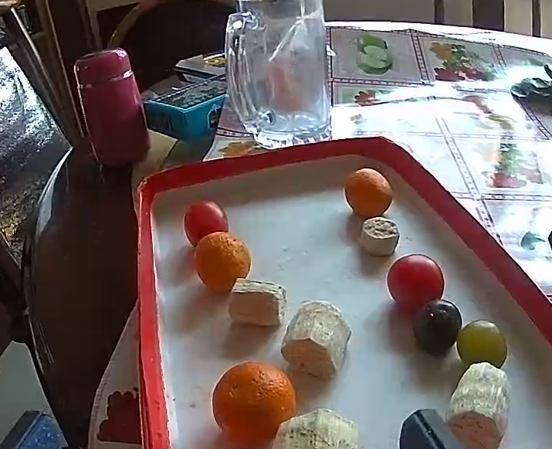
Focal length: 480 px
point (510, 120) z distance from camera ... 49.3 centimetres
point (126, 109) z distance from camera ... 51.4 centimetres
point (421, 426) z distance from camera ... 9.9 centimetres
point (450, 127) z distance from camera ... 48.0 centimetres
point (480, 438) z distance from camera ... 17.4 centimetres
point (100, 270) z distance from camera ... 36.6 centimetres
